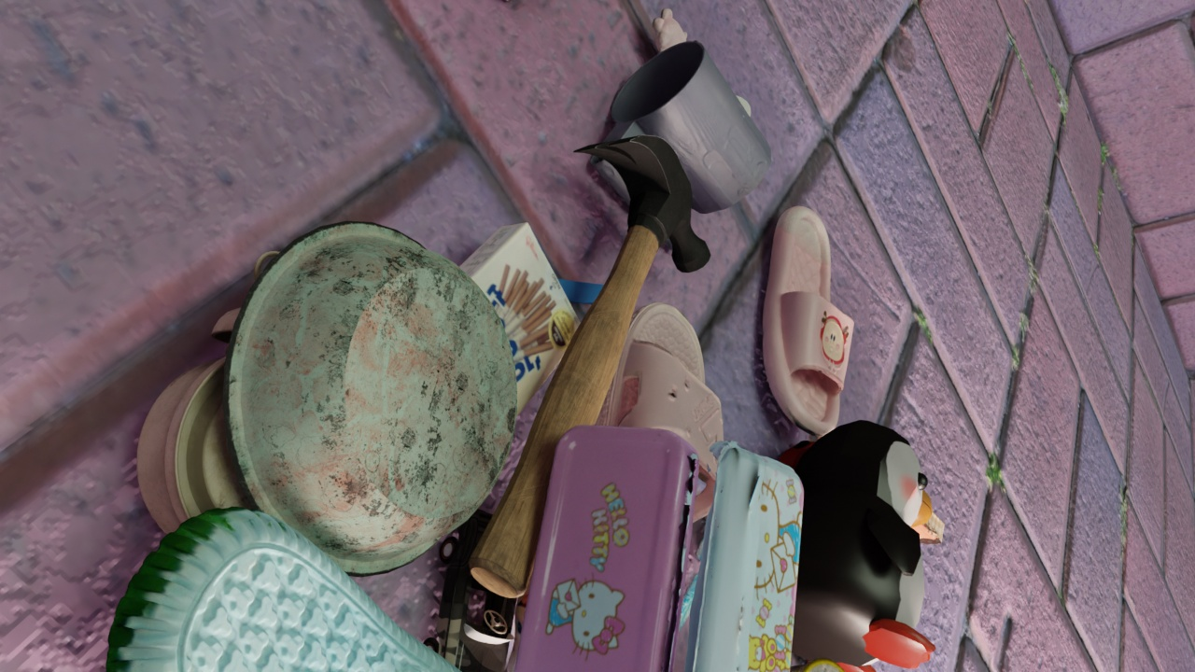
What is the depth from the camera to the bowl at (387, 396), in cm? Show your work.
Opposite edges: (365, 222), (365, 574)
Physical size parallel to the image plane ~ 15.5 cm
Apparent size = 574 - 222 = 352 px
Focal length ~ 860 px
Depth = focal length * physical size / apparent size = 860 * 15.5 / 352 = 37.9 cm
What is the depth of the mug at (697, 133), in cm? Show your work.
Opposite edges: (637, 68), (732, 206)
Physical size parallel to the image plane ~ 12.7 cm
Apparent size = sqrt((732 - 637)**2 + (206 - 68)**2) = 168 px
Depth = focal length * physical size / apparent size = 860 * 12.7 / 168 = 65.0 cm
